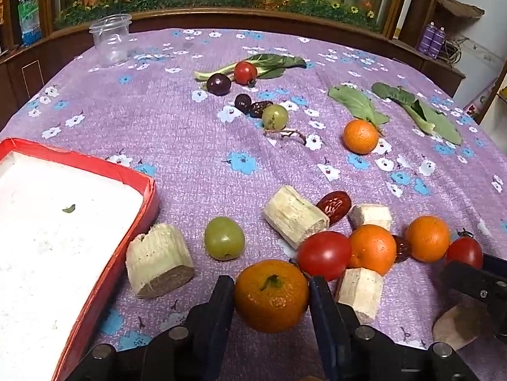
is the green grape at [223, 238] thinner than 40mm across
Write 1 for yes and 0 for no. 1
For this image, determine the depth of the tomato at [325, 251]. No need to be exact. Maybe 142mm.
